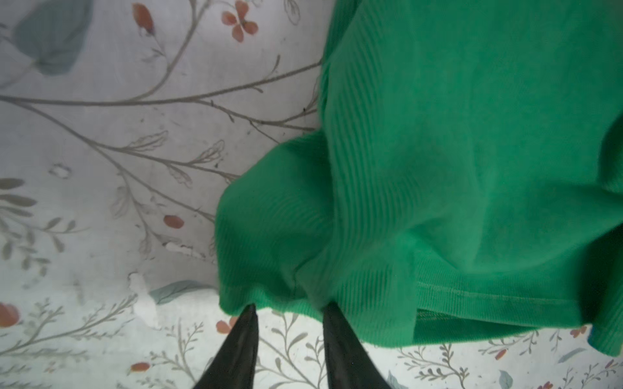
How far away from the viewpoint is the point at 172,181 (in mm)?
92

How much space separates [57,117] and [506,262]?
0.209 metres

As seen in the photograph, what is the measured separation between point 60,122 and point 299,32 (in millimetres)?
94

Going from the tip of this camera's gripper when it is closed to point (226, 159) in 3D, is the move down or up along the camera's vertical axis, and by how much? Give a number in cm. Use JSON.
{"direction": "up", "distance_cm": 6.4}

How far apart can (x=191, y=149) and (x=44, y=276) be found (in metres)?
0.081

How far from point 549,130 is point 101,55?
185 millimetres

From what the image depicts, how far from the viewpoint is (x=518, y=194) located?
0.346 ft

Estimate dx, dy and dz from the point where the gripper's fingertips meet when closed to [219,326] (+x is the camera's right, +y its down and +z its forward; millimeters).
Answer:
(-38, 15, 21)

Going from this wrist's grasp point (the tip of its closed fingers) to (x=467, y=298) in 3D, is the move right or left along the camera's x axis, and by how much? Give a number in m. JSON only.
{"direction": "right", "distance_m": 0.104}

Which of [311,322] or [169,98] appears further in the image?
[311,322]

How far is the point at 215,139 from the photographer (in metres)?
0.091

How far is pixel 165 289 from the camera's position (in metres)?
0.104

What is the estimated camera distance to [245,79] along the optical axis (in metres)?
0.087

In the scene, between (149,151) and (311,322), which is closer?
(149,151)

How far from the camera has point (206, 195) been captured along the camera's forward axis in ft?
0.314

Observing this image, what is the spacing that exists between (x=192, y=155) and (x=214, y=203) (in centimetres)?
2.1

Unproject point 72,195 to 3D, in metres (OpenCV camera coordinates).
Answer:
(-0.087, 0.001, 0.086)

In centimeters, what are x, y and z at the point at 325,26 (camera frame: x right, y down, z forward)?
(1.3, -6.2, 8.7)

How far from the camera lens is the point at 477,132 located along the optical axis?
3.70 inches

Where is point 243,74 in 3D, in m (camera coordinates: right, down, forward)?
(-0.020, -0.044, 0.086)

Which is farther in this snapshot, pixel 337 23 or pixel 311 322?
pixel 311 322

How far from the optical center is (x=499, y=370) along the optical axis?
0.174 meters

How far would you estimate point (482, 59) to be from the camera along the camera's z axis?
3.45 inches

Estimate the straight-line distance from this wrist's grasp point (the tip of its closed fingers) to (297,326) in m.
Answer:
0.037

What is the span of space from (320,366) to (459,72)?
6.41 inches
